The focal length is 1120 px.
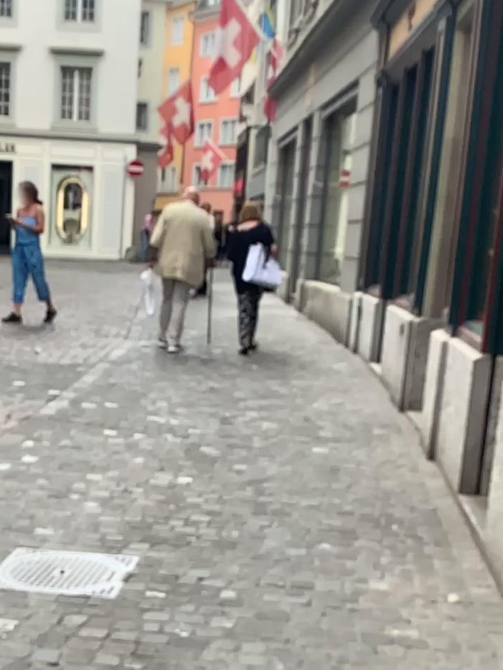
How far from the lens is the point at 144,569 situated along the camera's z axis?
428 centimetres

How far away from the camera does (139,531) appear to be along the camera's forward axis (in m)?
4.78

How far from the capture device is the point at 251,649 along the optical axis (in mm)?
3547

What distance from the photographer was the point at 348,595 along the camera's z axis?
162 inches
